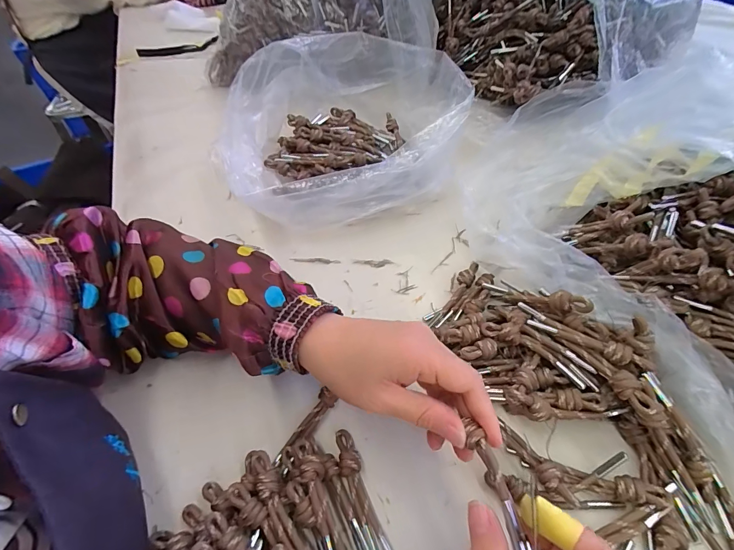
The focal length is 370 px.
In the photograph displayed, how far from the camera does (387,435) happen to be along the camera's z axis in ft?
0.918

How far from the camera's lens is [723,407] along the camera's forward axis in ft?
0.777

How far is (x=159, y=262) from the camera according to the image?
11.41 inches

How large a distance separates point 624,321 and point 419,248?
19.3 cm

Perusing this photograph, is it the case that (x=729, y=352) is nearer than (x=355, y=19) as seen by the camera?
Yes

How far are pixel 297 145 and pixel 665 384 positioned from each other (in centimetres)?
43.0

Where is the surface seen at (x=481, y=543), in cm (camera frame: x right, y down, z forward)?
(5.7, 13.3, 18.1)

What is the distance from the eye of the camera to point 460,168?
17.61 inches

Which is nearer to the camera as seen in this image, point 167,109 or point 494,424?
point 494,424

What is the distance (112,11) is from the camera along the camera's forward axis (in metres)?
1.204

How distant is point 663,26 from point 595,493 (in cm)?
48.2

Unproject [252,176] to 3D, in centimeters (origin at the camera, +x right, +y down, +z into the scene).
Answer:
(-12.6, -10.8, 40.0)

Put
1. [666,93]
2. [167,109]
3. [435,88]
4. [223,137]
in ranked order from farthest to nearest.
[167,109] > [435,88] > [223,137] > [666,93]

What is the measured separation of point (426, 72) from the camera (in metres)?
0.473

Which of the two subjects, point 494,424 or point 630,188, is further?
point 630,188

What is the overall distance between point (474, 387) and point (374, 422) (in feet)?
0.338

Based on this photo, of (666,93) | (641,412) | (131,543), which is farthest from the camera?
(666,93)

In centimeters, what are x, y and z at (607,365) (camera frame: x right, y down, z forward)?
(16.9, 6.4, 25.7)

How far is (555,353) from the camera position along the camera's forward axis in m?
0.279

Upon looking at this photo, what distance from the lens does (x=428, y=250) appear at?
395mm

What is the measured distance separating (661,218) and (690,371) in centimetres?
15.0

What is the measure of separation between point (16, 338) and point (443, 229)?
363 mm

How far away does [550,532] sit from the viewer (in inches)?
7.39
